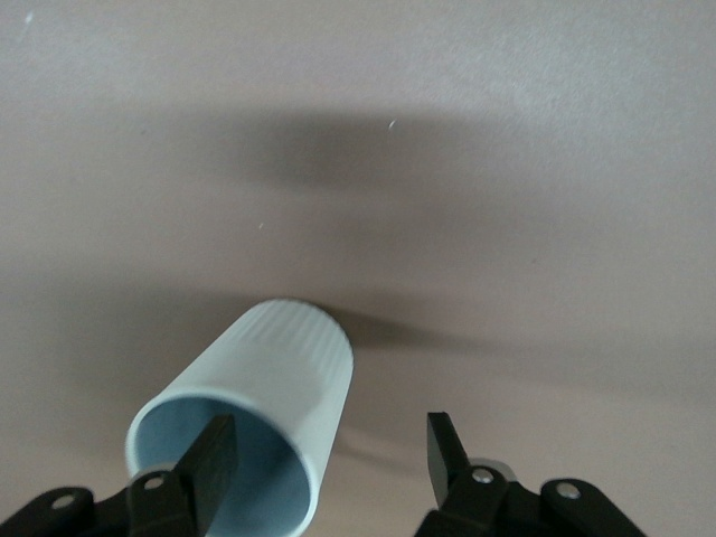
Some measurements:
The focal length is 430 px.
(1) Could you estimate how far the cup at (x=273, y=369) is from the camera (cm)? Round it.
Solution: Maybe 18cm.
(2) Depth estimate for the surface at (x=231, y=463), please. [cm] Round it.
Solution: 15cm or so.
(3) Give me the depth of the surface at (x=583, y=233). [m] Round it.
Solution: Around 0.21m.
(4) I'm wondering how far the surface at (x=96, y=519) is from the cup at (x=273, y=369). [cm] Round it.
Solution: roughly 8cm
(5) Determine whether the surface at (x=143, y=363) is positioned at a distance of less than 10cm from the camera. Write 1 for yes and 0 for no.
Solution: 0
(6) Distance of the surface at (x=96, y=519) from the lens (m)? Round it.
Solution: Roughly 0.10m from the viewpoint.
